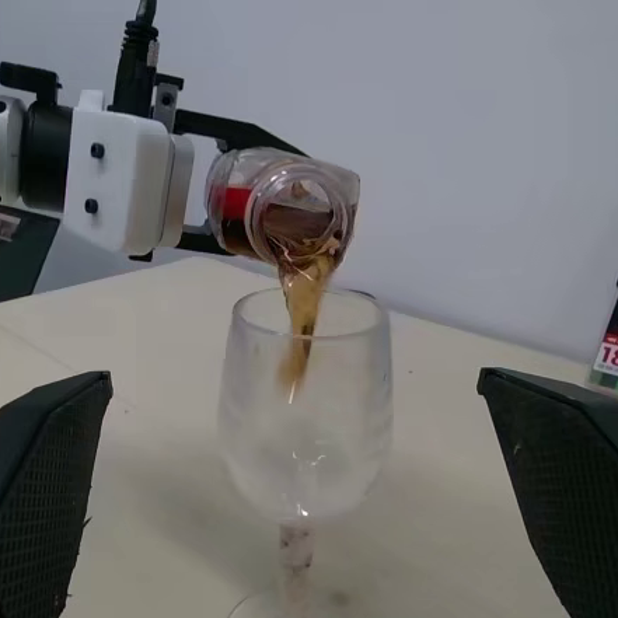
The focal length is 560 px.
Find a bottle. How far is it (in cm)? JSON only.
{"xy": [276, 208], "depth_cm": 21.4}
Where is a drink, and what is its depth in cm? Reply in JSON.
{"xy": [296, 301], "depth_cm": 21.5}
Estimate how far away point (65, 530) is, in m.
0.078
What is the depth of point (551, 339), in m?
0.597
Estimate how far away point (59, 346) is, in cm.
60.4
